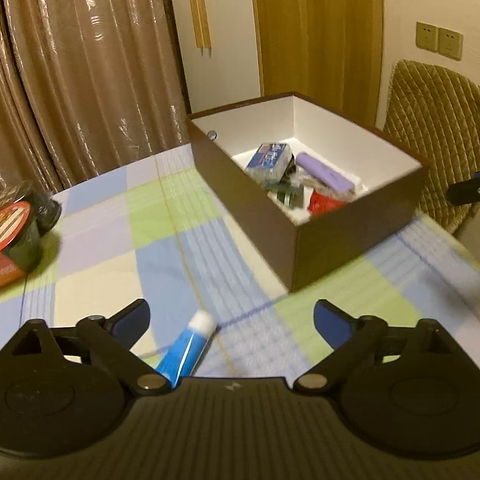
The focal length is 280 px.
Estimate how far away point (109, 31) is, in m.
0.947
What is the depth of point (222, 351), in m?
0.280
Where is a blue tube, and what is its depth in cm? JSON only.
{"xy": [183, 354], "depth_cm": 26.1}
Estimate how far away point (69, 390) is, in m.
0.050
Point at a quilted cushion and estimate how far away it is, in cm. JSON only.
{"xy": [440, 114], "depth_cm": 57.4}
